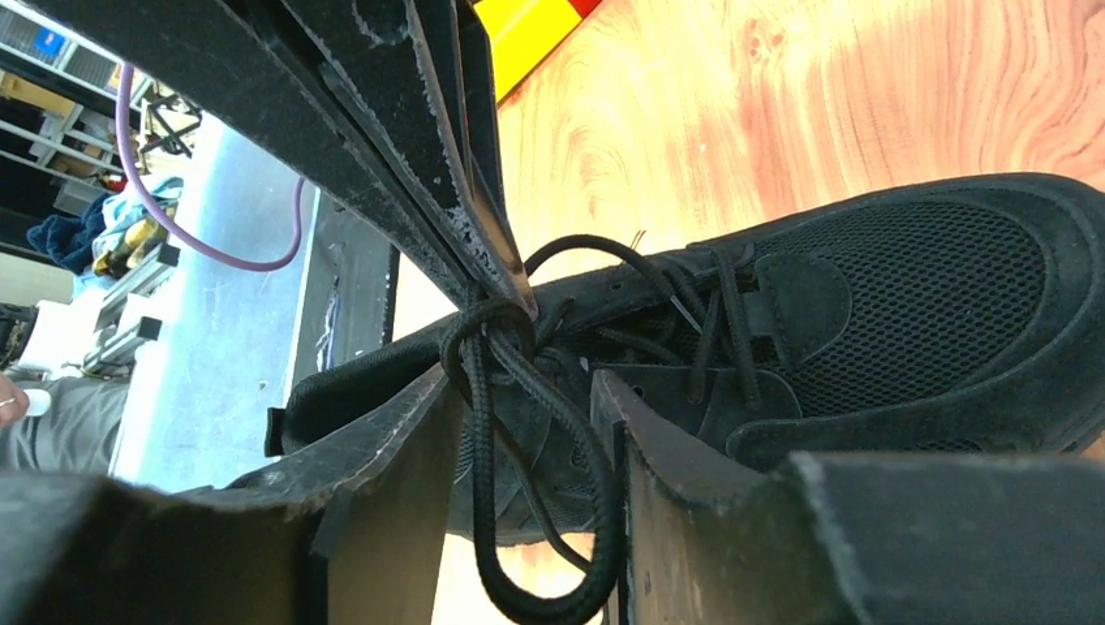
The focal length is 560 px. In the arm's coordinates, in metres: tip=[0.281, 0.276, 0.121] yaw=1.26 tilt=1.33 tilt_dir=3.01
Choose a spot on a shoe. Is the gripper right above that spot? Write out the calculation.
Shoe: at (880, 324)
Going straight down, the gripper lands at: (558, 388)
Gap right in the picture ≈ 0.081 m
Gap up in the picture ≈ 0.007 m
Picture right, in the arm's axes = (cos(yaw), sin(yaw)) = (cos(1.26), sin(1.26)) = (0.306, 0.952)
Picture up, in the arm's axes = (-sin(yaw), cos(yaw)) = (-0.952, 0.306)
Move = gap right · picture right + gap up · picture up = 0.081 · (0.306, 0.952) + 0.007 · (-0.952, 0.306) = (0.018, 0.079) m
Target = tip + move = (0.281, 0.276) + (0.018, 0.079) = (0.299, 0.355) m
Distance to move = √(0.018² + 0.079²) = 0.081 m
Lined up (within 0.02 m)? 0.081 ≥ 0.02, so no
